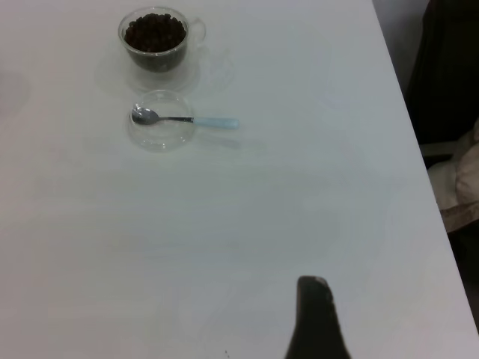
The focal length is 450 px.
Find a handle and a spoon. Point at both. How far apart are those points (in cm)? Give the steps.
Handle: pixel (230, 123), depth ~ 57.3 cm
Spoon: pixel (144, 116), depth ~ 57.4 cm
Difference across the image ~ 10.9 cm
Depth difference = 57.4 - 57.3 = 0.1 cm
Total distance = sqrt(difference across the image**2 + depth difference**2) = sqrt(10.9**2 + 0.1**2) = 10.9 cm
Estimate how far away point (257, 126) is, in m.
0.574
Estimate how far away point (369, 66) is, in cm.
63.3
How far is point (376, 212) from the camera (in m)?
0.517
